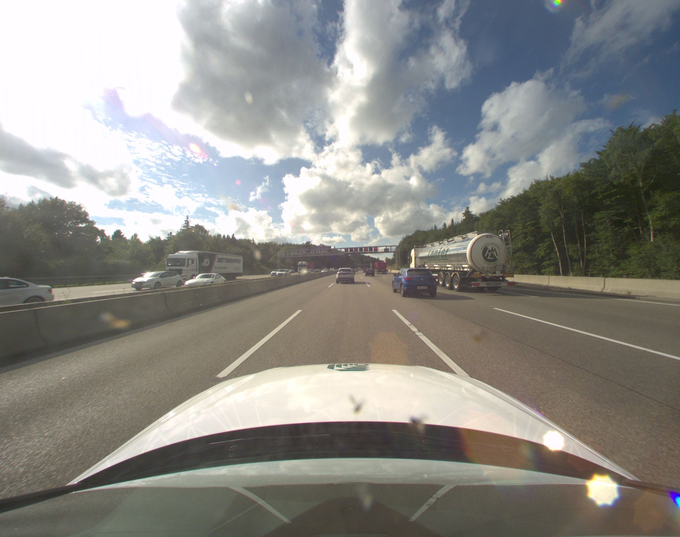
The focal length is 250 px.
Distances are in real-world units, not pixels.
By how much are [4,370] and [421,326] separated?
7.84 m

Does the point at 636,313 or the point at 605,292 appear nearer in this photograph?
the point at 636,313

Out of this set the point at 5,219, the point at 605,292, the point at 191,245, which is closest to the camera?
the point at 605,292

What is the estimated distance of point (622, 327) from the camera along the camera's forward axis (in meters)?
6.26

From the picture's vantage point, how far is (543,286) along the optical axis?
56.2 feet

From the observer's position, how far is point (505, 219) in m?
52.1

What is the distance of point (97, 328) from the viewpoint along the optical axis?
20.3 ft

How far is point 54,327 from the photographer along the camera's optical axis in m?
5.40

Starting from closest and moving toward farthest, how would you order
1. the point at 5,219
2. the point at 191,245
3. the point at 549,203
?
the point at 5,219 → the point at 549,203 → the point at 191,245

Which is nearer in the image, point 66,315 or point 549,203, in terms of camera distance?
point 66,315

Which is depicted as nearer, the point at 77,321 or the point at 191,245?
the point at 77,321

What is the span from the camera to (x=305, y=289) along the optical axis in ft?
64.5

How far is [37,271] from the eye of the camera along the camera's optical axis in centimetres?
2799

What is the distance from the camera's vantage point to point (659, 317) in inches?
284

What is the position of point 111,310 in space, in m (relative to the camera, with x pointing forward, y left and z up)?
(6.71, 6.16, -1.14)

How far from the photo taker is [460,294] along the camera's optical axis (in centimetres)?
1425

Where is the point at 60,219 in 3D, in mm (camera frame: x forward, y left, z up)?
(39373, 44028, 7306)

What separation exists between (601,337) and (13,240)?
4777 centimetres

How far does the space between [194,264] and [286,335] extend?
98.8ft

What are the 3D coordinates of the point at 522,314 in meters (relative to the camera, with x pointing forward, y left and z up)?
(8.15, -5.70, -1.49)

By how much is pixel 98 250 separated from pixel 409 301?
5847 centimetres

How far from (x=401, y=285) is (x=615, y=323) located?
8.28 metres

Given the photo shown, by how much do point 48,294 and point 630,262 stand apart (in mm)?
45194
